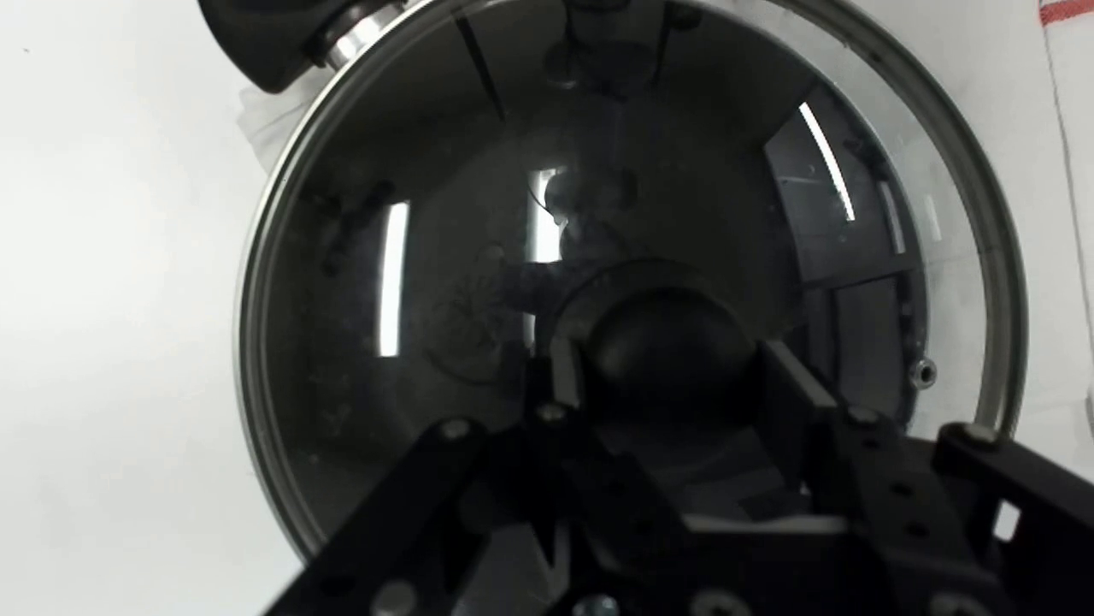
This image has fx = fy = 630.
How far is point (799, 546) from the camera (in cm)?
9.4
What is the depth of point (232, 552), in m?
0.35
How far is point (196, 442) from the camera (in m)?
0.34
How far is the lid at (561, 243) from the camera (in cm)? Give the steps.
Actual size ≈ 24.7 cm
Opposite edges: (241, 300), (988, 168)
Apparent size = √((988 − 241)² + (300 − 168)²) = 759 px
Distance = focal length × actual size / apparent size = 630 × 24.7 / 759 = 20.5 cm
